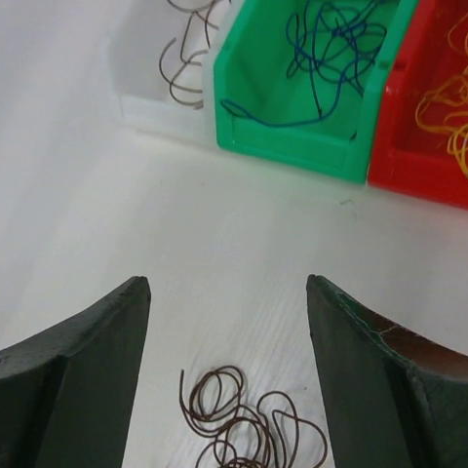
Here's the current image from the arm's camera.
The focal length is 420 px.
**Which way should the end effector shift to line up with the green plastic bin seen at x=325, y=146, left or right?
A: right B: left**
A

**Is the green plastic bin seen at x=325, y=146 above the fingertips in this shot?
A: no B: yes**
B

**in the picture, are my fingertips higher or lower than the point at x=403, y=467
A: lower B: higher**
B

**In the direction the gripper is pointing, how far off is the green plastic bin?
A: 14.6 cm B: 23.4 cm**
A

